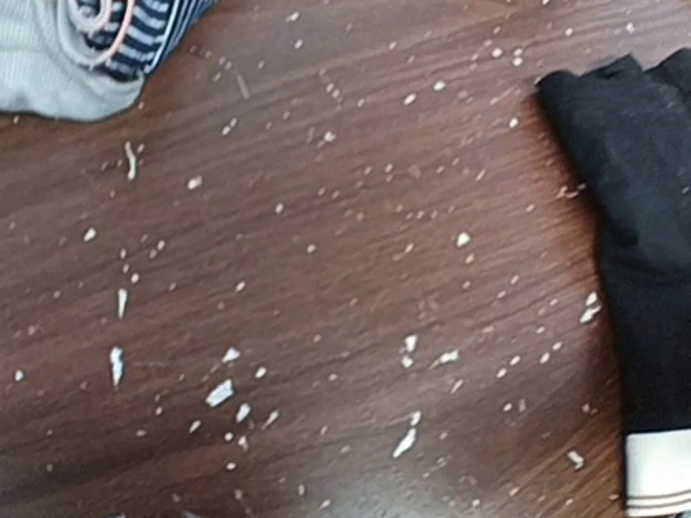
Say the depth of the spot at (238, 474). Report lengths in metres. 0.176 m.
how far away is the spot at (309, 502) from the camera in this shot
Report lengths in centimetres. 17.8 cm.
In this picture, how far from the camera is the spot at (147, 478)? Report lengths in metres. 0.168 m.
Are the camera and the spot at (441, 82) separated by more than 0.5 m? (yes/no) No.
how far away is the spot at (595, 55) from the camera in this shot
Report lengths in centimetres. 29.2 cm.
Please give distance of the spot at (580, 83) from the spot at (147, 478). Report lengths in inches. 9.9 in.
